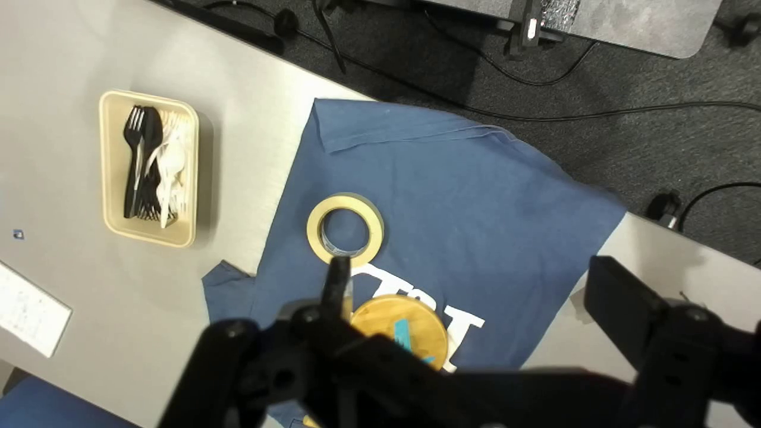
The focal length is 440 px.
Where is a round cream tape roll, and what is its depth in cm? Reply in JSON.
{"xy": [345, 201], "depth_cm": 61.7}
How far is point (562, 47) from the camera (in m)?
1.238
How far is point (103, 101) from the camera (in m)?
0.659
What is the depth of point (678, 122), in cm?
122.7
